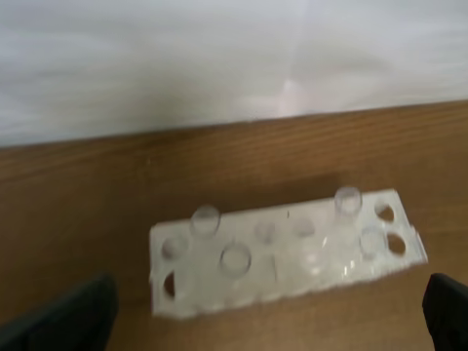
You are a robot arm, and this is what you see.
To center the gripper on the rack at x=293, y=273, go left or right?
Right, I think.

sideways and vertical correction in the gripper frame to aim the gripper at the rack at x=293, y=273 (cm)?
Go 1.4 cm to the right and 7.5 cm down.

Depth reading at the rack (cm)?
It's about 20.8 cm away.

